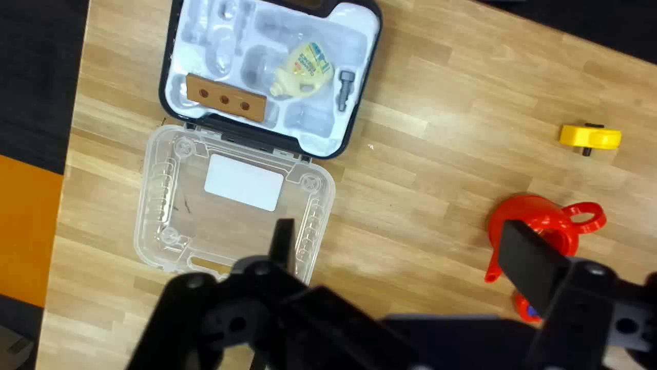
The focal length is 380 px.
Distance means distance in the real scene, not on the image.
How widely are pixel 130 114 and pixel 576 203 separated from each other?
72.8 centimetres

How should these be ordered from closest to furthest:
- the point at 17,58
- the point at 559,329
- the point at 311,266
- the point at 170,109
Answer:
the point at 559,329, the point at 170,109, the point at 311,266, the point at 17,58

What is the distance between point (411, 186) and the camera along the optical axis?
0.613 metres

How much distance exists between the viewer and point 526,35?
1.788ft

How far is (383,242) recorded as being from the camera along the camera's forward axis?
64.2cm

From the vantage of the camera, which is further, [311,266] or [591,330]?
[311,266]

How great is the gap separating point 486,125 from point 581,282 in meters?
0.518

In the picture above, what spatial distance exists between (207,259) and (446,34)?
52.9 centimetres

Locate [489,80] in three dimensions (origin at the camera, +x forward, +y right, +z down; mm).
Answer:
(564, 241, -158)

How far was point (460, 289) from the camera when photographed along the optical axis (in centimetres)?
65.7

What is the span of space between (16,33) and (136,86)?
110.6 centimetres

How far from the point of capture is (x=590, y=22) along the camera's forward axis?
1.250 metres

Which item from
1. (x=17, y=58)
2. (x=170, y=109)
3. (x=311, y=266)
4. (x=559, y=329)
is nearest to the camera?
(x=559, y=329)

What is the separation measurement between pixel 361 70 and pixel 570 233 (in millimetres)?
368

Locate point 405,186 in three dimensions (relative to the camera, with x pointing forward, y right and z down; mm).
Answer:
(613, 125, -1)

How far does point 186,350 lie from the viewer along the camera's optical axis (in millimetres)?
83

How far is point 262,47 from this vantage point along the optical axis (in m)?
0.522

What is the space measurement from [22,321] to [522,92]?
200.3 cm

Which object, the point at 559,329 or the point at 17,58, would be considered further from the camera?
the point at 17,58

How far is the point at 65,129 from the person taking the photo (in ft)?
4.492

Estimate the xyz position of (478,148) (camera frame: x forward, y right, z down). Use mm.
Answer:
(591, 234, -60)

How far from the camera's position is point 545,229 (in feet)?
1.799

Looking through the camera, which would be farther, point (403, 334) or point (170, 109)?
point (170, 109)
